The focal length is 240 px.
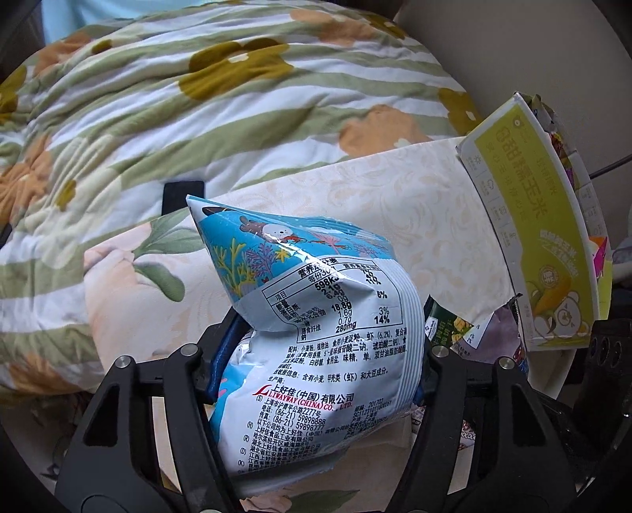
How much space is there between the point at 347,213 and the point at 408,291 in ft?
0.421

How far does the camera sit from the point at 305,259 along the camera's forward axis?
71mm

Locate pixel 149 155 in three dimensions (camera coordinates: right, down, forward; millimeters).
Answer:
(-301, -156, 342)

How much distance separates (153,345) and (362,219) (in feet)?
0.614

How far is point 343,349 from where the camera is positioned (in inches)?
2.54

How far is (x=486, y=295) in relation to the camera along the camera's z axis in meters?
0.216

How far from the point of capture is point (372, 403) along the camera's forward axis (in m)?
0.062

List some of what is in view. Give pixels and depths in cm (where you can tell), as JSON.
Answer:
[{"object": "yellow-green corn box", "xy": [529, 221]}, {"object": "cream tablecloth", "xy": [395, 205], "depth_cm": 21.2}, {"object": "light-blue snack bag", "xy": [316, 300], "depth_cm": 7.0}, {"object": "flowered quilt", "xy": [198, 99], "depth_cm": 38.9}]

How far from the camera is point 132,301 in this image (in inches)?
5.17

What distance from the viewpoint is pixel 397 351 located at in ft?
0.220

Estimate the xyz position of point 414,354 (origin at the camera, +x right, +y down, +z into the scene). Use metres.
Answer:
(0.032, 0.037, 0.070)

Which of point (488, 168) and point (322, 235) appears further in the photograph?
point (488, 168)

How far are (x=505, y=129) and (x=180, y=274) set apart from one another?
332 mm

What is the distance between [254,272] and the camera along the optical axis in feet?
0.245

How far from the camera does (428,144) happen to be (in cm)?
26.6

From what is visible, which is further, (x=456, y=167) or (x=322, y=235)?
(x=456, y=167)

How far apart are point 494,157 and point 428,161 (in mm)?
84

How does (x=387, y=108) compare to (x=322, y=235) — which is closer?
(x=322, y=235)
